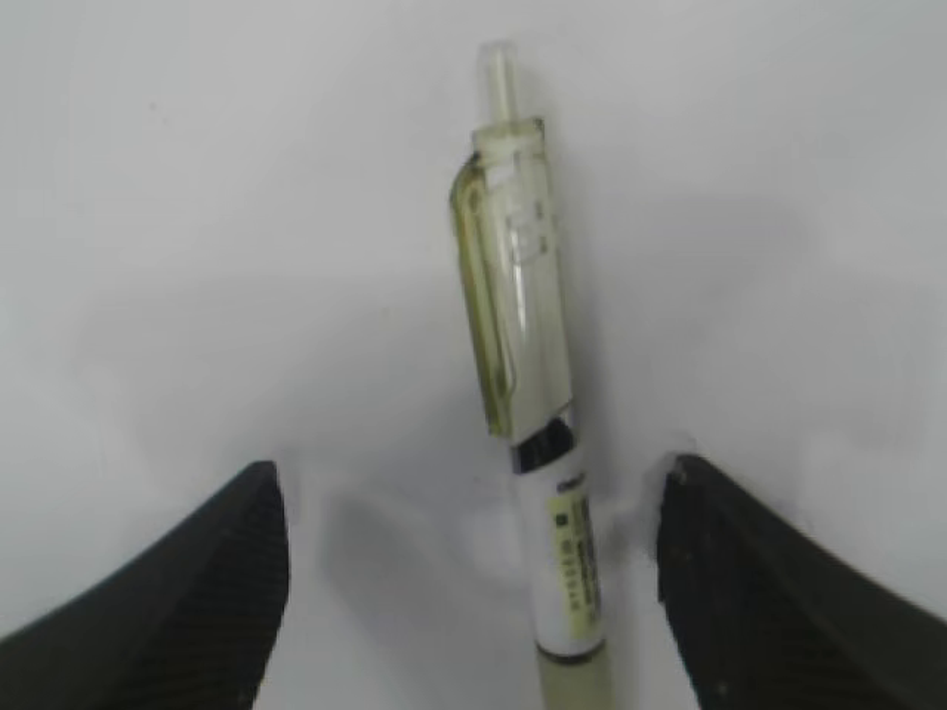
> Q: lateral offset of the pale yellow-green pen @ (531, 383) from the end effector's fingertips.
1.0 centimeters to the right, approximately.
> Vertical offset of the pale yellow-green pen @ (531, 383) w.r.t. gripper axis, gripper frame.
It's 1.9 centimeters up.
